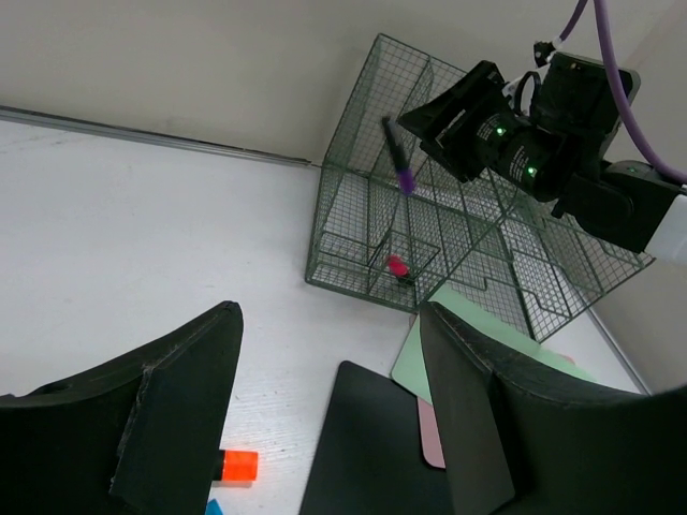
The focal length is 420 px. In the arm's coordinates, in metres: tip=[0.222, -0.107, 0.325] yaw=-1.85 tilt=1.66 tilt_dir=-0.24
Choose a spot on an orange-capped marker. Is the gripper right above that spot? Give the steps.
Orange-capped marker: pixel (237, 466)
Where the gripper would land: below the picture
Error right in the picture ≈ 0.015 m
Error up in the picture ≈ 0.046 m
Picture right, in the arm's axes = (cos(yaw), sin(yaw)) = (cos(-1.85), sin(-1.85)) = (-0.276, -0.961)
Picture up, in the arm's axes = (-sin(yaw), cos(yaw)) = (0.961, -0.276)
Move = error right · picture right + error up · picture up = 0.015 · (-0.276, -0.961) + 0.046 · (0.961, -0.276) = (0.040, -0.027) m
Goal = tip + move = (0.222, -0.107) + (0.040, -0.027) = (0.262, -0.134) m
Length of the move = √(0.040² + (-0.027)²) = 0.048 m
Lined up (within 0.02 m)? 0.048 ≥ 0.02, so no
